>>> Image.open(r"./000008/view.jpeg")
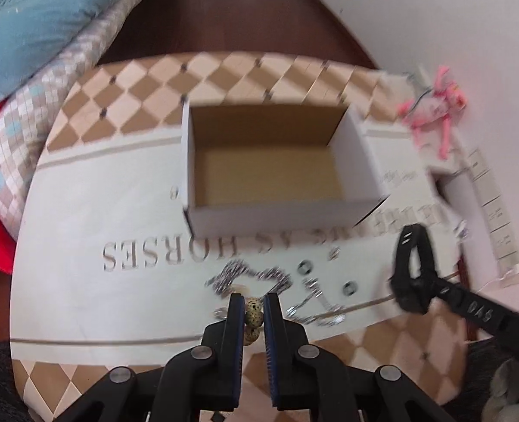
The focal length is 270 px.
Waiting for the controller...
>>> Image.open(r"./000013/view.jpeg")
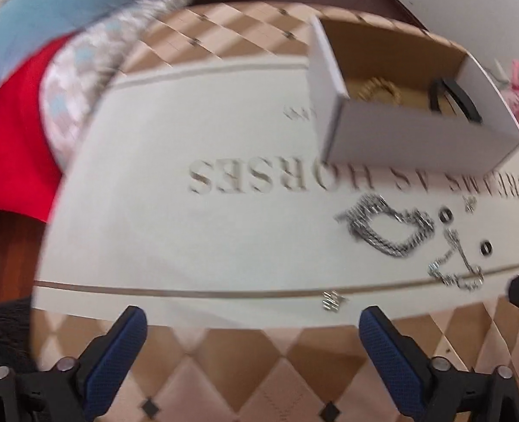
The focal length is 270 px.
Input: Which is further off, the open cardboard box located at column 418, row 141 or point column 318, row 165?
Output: point column 318, row 165
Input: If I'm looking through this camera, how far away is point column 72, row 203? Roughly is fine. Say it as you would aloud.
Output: one hundred ninety-seven millimetres
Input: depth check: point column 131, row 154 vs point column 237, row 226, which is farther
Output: point column 131, row 154
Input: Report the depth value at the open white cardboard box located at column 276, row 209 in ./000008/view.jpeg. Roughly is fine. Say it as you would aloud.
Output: two hundred eighteen millimetres
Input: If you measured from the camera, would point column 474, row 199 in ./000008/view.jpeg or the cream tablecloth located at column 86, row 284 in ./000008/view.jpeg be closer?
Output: the cream tablecloth located at column 86, row 284 in ./000008/view.jpeg
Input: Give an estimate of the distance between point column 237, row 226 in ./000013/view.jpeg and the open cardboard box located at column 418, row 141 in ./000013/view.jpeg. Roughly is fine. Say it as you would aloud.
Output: one hundred forty-six millimetres
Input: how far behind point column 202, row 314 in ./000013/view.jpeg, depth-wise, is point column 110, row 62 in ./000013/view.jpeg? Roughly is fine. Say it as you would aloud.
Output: one hundred forty-six millimetres
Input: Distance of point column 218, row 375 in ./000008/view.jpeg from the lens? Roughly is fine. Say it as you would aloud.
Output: sixty-three millimetres
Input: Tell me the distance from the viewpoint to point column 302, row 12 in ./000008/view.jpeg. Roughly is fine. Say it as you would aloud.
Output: one thousand four hundred seventy-two millimetres
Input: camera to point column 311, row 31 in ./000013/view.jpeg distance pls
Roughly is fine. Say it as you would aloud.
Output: one hundred eighty-five millimetres
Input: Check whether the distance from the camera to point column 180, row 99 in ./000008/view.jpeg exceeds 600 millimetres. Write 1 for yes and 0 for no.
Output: 0
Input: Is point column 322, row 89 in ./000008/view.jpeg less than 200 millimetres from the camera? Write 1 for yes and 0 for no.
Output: 0
